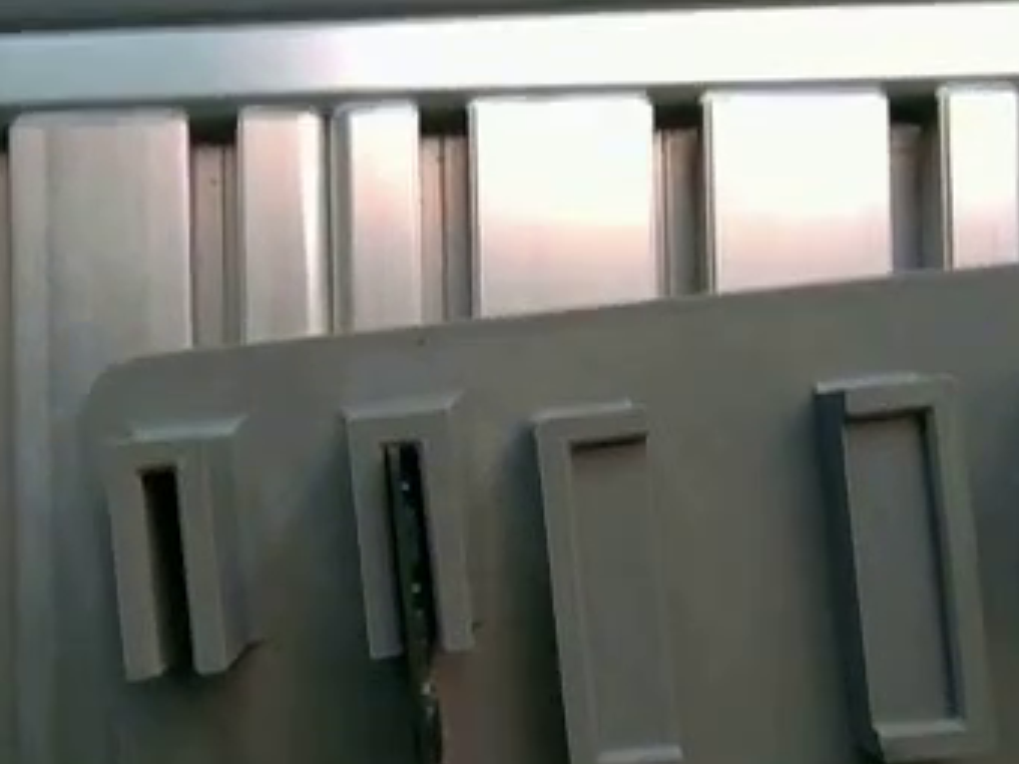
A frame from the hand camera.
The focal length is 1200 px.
Can you estimate how long the grey fixture block at (909, 600) is? 0.059 m.
